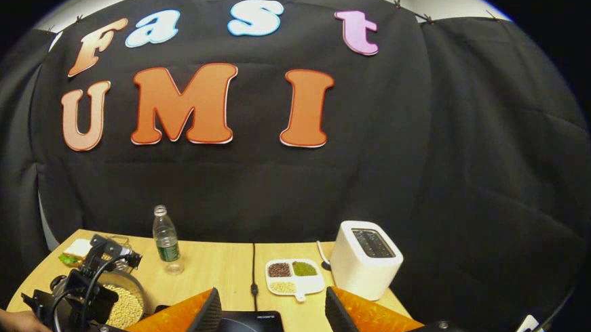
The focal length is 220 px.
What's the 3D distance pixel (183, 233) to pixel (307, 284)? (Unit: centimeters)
46.6 centimeters
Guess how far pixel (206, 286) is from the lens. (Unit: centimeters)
44.2 centimeters
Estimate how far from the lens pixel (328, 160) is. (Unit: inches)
26.9 inches
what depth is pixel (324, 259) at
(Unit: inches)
24.1 inches
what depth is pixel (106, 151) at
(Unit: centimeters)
52.0 centimeters
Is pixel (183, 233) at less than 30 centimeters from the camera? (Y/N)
N
